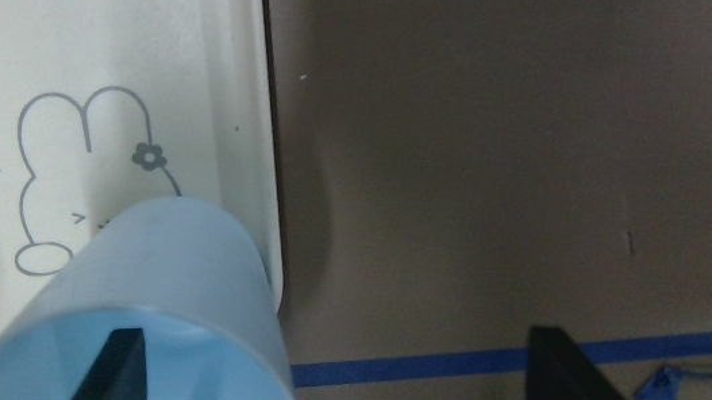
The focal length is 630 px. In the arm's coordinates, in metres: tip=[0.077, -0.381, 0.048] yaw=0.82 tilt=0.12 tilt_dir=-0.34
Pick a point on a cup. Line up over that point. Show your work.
Cup: at (174, 269)
Spot straight below the gripper: (322, 245)
Gap right in the picture ≈ -0.040 m
Gap up in the picture ≈ 0.024 m, after correcting for the viewing angle (in raw pixels, the point is below the landing spot)
Picture right, in the arm's axes = (cos(yaw), sin(yaw)) = (cos(0.82), sin(0.82)) = (0.682, 0.731)
Picture up, in the arm's axes = (-sin(yaw), cos(yaw)) = (-0.731, 0.682)
Move = gap right × picture right + gap up × picture up = -0.040 × (0.682, 0.731) + 0.024 × (-0.731, 0.682) = (-0.045, -0.013) m
Target = tip + move = (0.077, -0.381) + (-0.045, -0.013) = (0.032, -0.394) m
Distance to move = √((-0.045)² + (-0.013)²) = 0.047 m
Lined up before the move (within 0.02 m)? 0.047 ≥ 0.02, so no
